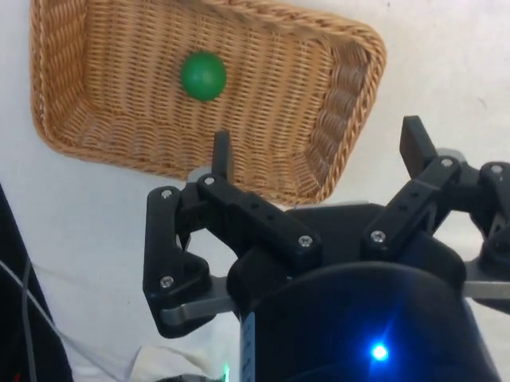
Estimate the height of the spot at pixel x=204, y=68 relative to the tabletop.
4.1 cm

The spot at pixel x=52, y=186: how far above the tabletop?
0.0 cm

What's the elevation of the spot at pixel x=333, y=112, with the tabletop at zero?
2.6 cm

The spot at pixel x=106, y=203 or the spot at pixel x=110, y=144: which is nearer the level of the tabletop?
The spot at pixel x=106, y=203

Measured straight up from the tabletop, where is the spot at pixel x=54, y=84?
5.1 cm

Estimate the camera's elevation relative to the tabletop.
46.0 cm

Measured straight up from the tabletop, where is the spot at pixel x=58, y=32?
4.7 cm

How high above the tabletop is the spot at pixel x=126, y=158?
6.1 cm

